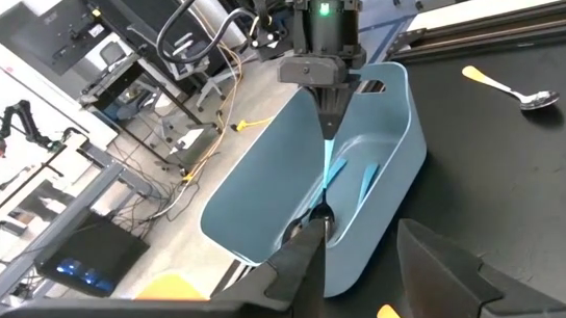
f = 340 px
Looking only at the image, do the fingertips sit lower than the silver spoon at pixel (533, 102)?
yes
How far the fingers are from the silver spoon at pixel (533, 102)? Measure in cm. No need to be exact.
37 cm
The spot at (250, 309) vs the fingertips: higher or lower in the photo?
lower
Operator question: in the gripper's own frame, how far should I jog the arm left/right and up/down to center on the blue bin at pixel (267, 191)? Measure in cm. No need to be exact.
left by 10 cm, down by 13 cm
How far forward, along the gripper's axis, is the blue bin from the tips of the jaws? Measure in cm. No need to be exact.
33 cm
